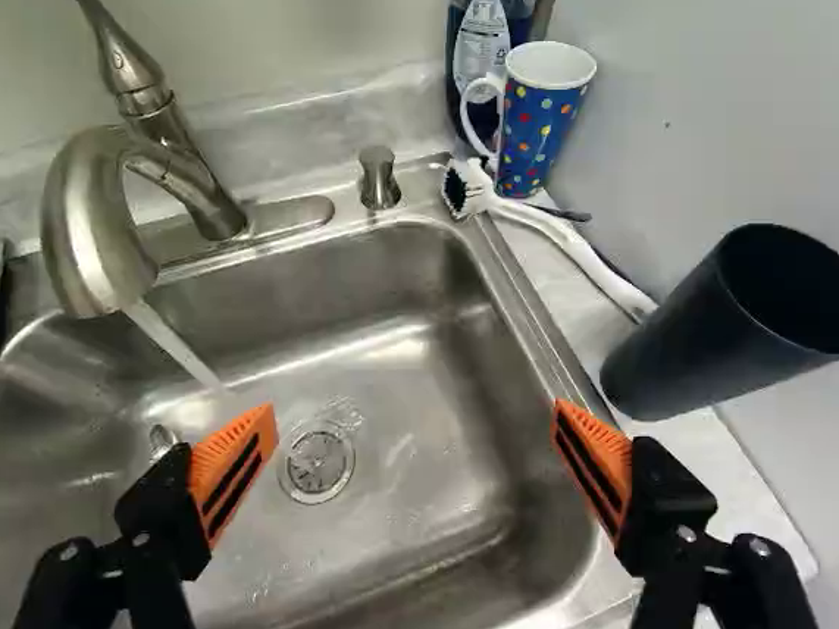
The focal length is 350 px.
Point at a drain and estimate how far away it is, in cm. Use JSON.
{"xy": [316, 471], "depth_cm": 51.0}
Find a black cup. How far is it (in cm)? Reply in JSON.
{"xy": [770, 309], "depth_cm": 23.3}
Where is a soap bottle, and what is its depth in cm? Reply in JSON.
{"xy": [490, 5], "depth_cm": 33.9}
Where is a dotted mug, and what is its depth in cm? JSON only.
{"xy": [541, 91], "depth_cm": 32.9}
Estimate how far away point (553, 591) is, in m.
0.273
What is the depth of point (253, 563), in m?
0.452
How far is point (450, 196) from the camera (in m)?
0.428
